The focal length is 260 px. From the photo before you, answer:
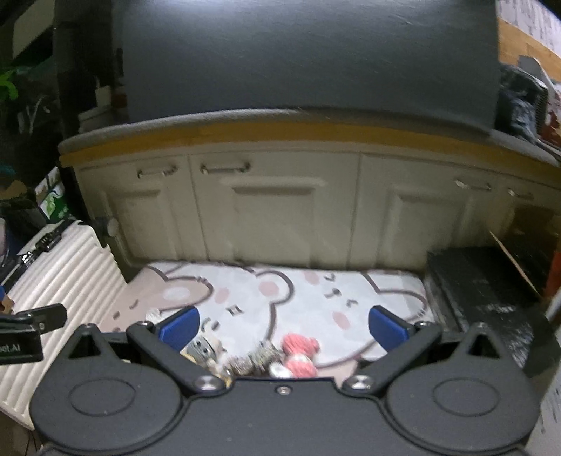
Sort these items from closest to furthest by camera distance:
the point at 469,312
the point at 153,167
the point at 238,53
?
the point at 238,53
the point at 469,312
the point at 153,167

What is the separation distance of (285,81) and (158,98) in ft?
0.79

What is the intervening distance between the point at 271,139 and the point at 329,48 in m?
0.19

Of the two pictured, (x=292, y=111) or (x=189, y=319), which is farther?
(x=292, y=111)

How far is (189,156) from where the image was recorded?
0.49 meters

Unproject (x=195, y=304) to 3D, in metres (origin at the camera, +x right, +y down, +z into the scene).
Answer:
(-0.196, 0.134, 0.531)

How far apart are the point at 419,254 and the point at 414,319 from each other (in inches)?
6.70

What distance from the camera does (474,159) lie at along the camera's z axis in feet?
1.33

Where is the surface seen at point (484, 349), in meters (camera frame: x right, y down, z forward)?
(0.069, 0.037, 0.066)

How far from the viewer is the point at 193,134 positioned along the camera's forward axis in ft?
1.43

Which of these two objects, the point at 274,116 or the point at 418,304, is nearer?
the point at 274,116

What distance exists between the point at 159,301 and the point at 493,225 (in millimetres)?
835

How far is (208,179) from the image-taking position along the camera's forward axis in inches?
20.59

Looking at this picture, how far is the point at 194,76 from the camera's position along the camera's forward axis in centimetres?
36.9

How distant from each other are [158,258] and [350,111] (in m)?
0.60

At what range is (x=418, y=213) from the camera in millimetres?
517

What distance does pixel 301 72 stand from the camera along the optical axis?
353mm

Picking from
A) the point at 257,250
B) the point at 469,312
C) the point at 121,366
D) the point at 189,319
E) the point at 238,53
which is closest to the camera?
the point at 121,366

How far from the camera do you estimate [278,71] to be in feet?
1.17

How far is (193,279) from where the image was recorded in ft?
1.96

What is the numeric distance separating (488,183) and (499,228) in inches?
5.83

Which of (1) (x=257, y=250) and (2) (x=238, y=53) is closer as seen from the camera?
(2) (x=238, y=53)

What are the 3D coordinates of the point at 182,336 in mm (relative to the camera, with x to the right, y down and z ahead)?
(-45, 41, 103)
